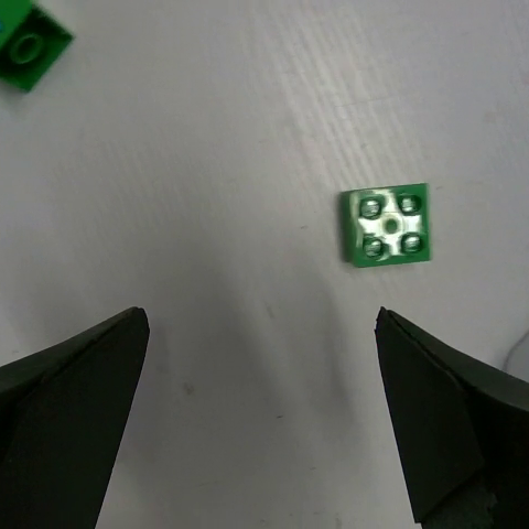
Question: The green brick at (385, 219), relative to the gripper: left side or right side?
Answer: right

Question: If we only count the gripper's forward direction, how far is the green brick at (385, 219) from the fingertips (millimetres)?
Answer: 43

